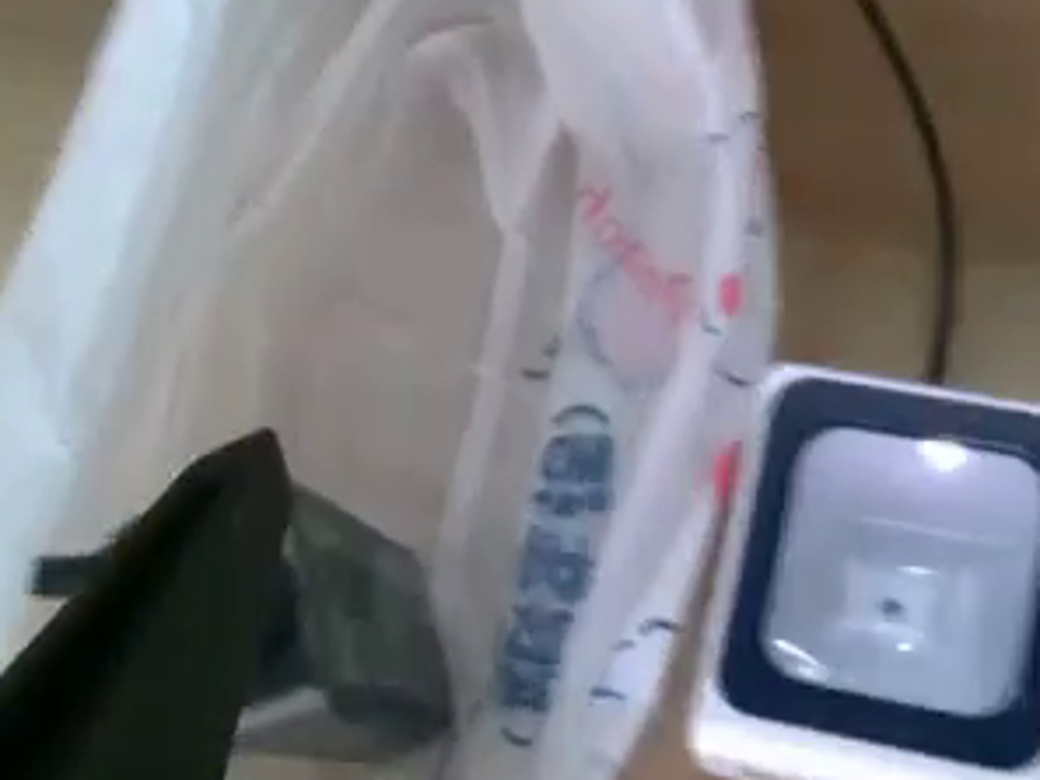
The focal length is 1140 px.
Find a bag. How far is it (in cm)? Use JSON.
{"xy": [400, 243], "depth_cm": 40.2}
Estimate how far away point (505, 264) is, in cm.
40.1
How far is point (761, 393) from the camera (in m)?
0.309
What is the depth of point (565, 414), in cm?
37.8
